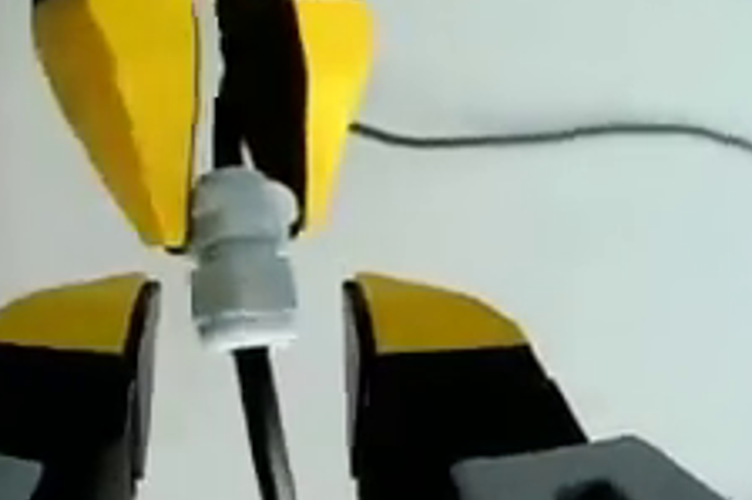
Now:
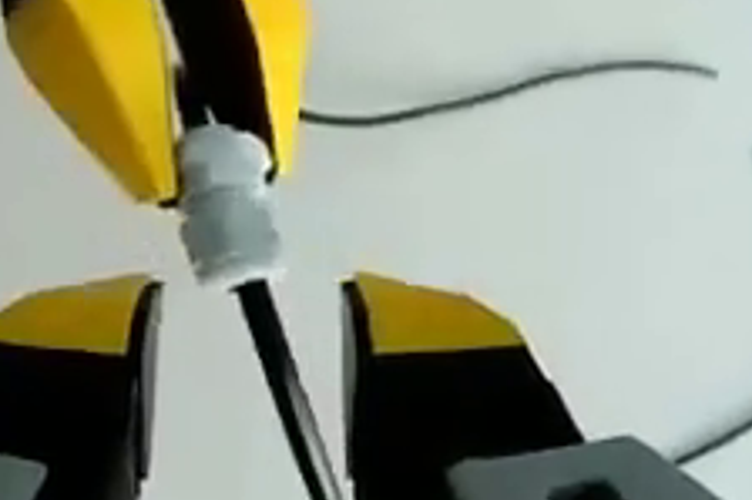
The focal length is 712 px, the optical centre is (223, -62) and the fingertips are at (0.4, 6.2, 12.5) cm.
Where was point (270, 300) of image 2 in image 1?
[269, 370]
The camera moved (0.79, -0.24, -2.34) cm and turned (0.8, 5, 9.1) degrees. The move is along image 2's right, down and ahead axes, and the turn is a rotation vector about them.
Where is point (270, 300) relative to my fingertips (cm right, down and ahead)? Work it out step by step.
In image 1: (269, 370)
Lens distortion: too large to triangulate
Depth by eye ≈ 12.5 cm
Right of the camera ≈ 0.9 cm
Down from the camera ≈ 7.0 cm
Offset = (right, down, depth) − fingertips = (0.9, 7.0, 12.5) − (0.4, 6.2, 12.5) = (0.5, 0.8, 0.0) cm
Between the fingers? yes
